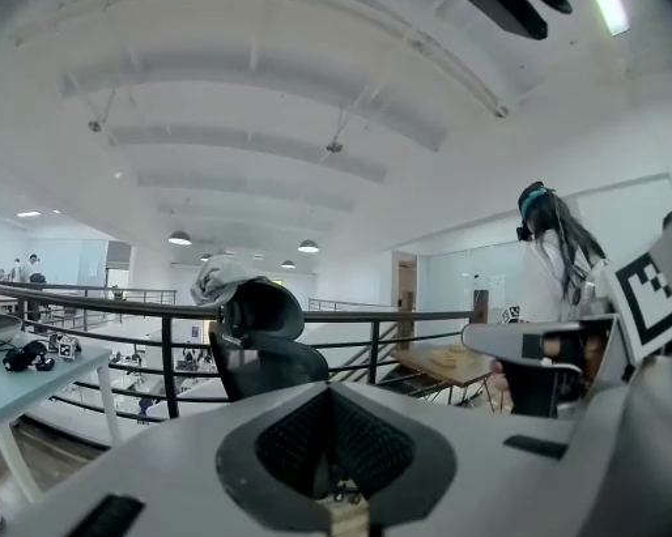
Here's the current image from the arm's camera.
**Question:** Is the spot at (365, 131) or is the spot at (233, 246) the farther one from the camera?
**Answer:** the spot at (233, 246)

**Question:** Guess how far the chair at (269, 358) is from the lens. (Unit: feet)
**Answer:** 1.5 feet

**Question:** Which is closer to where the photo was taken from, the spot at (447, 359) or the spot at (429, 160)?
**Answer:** the spot at (447, 359)

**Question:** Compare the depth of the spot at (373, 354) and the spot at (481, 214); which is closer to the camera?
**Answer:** the spot at (373, 354)

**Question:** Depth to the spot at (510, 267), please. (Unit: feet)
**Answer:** 10.3 feet

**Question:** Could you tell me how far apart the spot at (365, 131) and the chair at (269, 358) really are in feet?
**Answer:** 11.6 feet

